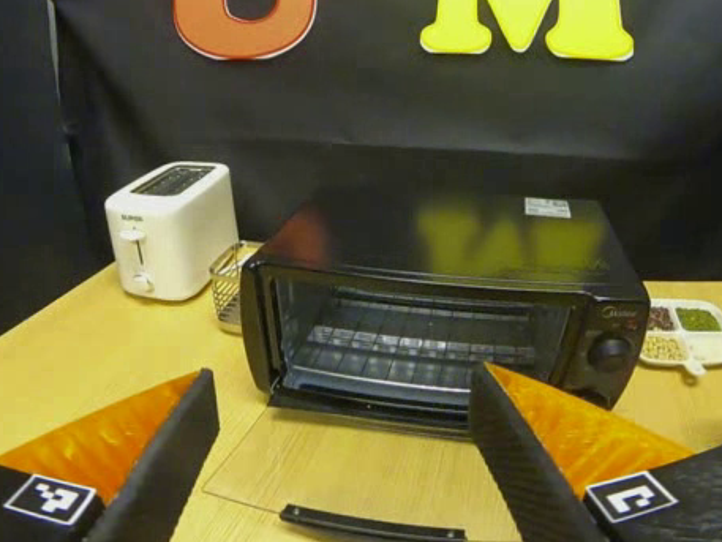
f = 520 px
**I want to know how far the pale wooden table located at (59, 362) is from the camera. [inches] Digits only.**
21.4

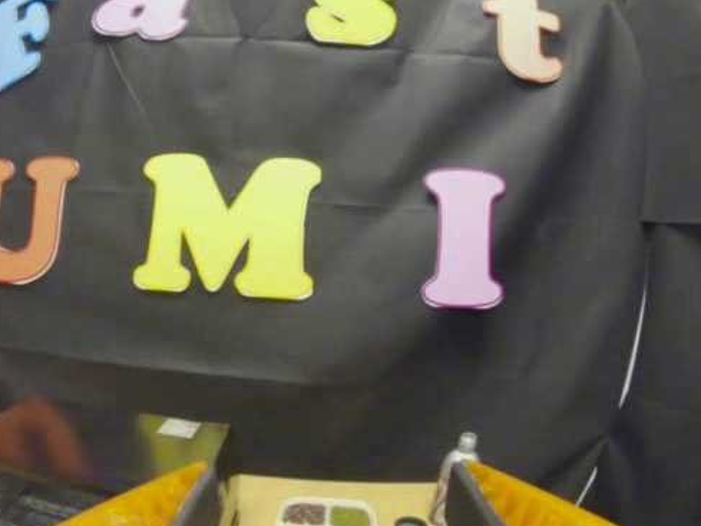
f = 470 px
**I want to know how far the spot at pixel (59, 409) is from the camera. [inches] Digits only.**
21.8

